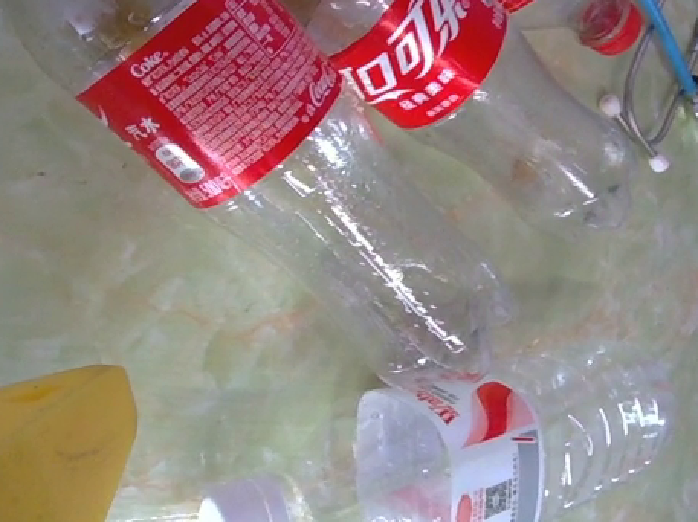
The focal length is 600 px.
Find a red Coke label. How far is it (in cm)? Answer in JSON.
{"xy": [229, 86], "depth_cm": 15.4}
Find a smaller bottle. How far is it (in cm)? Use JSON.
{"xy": [477, 460], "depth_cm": 21.2}
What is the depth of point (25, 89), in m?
0.177
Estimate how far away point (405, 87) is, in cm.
20.8
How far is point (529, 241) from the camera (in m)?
0.319
